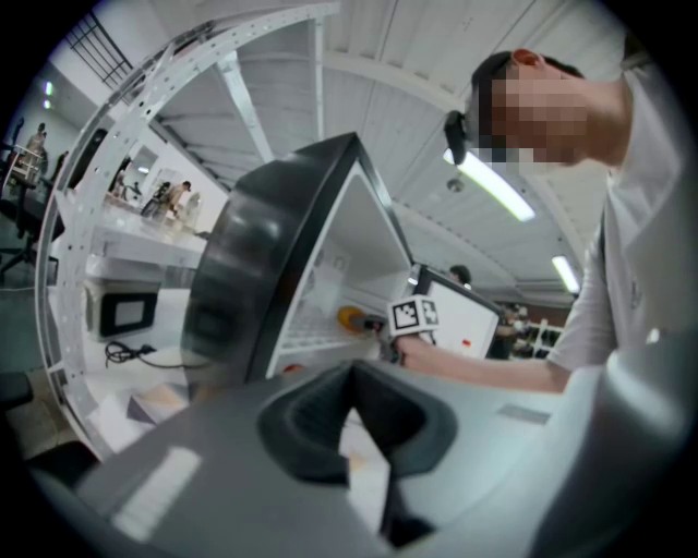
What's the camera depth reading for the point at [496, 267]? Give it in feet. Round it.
10 ft

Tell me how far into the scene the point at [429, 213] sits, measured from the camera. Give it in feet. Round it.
9 ft

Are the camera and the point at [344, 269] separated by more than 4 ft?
no

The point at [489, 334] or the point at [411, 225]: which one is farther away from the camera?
the point at [411, 225]

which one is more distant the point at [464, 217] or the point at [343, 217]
the point at [464, 217]

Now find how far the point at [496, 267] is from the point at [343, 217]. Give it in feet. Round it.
14 ft

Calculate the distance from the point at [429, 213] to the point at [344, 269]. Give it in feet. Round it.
9 ft

